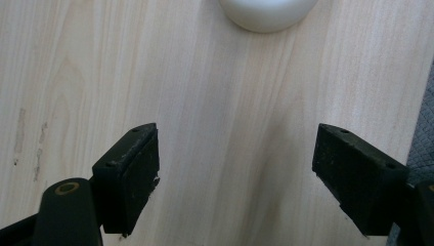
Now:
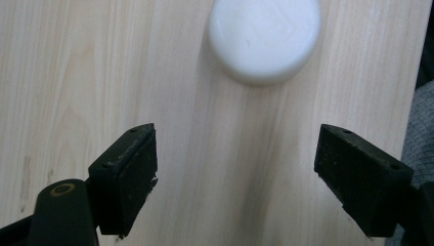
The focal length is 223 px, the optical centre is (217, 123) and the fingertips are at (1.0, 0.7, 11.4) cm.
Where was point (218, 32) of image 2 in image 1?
out of view
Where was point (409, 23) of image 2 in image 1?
out of view
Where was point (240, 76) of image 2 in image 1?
[244, 16]
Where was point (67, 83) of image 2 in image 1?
[65, 33]
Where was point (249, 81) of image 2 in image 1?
[253, 25]
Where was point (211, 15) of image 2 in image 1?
out of view
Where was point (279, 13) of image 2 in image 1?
out of view
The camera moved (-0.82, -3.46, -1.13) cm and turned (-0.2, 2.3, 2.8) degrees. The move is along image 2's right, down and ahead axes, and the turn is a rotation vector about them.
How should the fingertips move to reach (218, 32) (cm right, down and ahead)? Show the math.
Same point in image 1: out of view, so can't triangulate
Depth by eye ≈ 12.8 cm
Right of the camera = (x - centre x) · depth / focal length = (218 - 217) · 12.8 / 223 = 0.1 cm
Down from the camera = (y - centre y) · depth / focal length = (32 - 123) · 12.8 / 223 = -5.2 cm
From the fingertips = (right, down, depth) - fingertips = (0.1, -5.2, 12.8) - (1.0, 0.7, 11.4) = (-0.9, -5.9, 1.4) cm
Between the fingers? no
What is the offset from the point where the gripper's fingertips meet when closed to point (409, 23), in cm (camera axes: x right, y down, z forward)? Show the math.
Same point in image 1: out of view, so can't triangulate
Depth by eye ≈ 14.3 cm
Right of the camera ≈ 12.5 cm
Down from the camera ≈ -6.5 cm
From the fingertips = (right, down, depth) - fingertips = (12.5, -6.5, 14.3) - (1.0, 0.7, 11.4) = (11.5, -7.2, 2.9) cm
Between the fingers? no
